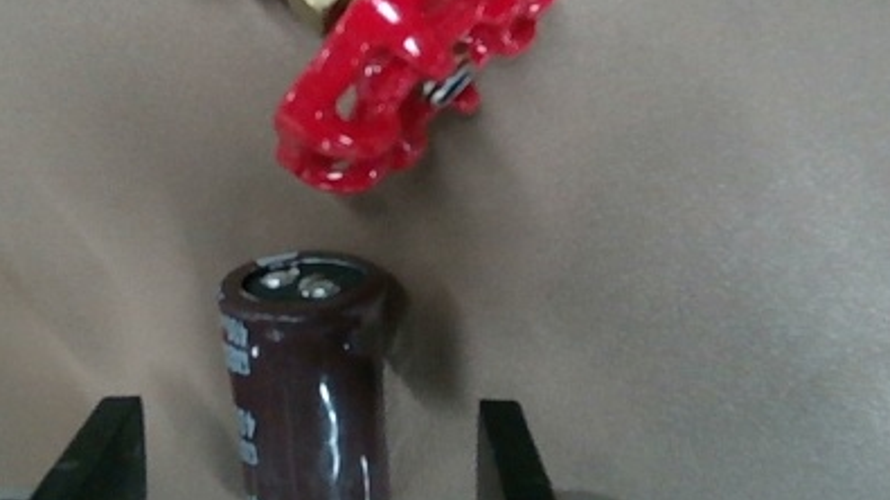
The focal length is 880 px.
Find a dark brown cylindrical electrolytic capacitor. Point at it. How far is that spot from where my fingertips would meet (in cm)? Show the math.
Where the fingertips would meet: pixel (308, 470), depth ≈ 16.4 cm
Dark brown cylindrical electrolytic capacitor: pixel (303, 316), depth ≈ 14.0 cm
Forward = object depth − fingertip depth = 14.0 − 16.4 = -2.4 cm
Right of the fingertips ≈ 0.1 cm
Down from the fingertips ≈ -3.4 cm
Straight-line distance = √(forward² + right² + down²) = √((-2.4)² + 0.1² + (-3.4)²) = 4.2 cm
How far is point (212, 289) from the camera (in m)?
0.172
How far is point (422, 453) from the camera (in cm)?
17.5
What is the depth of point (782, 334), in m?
0.161
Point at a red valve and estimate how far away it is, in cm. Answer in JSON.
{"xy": [463, 1], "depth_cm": 11.5}
